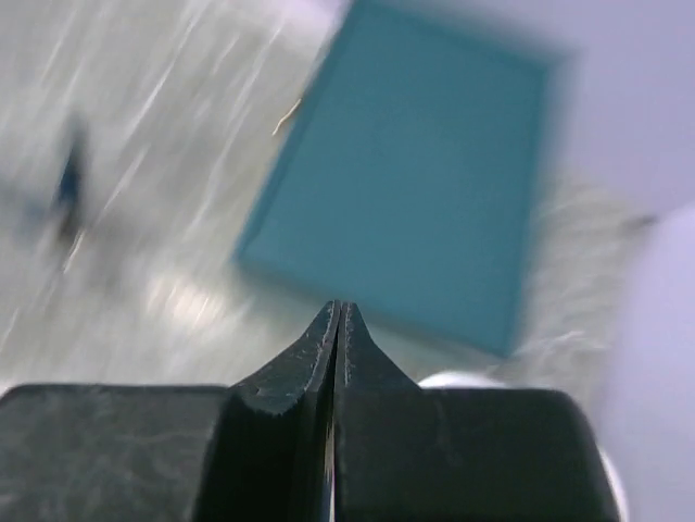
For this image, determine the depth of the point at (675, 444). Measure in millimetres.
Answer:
The point at (675, 444) sits about 411 millimetres away.
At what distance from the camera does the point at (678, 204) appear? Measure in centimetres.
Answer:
I'd estimate 56 centimetres.
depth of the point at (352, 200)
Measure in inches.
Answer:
It's roughly 14 inches from the lens.
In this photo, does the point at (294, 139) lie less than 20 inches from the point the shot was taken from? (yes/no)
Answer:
Yes.
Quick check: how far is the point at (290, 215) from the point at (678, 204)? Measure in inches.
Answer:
About 21 inches, straight-line.
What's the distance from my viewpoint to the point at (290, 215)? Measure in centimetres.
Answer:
The camera is 34 centimetres from the point at (290, 215).
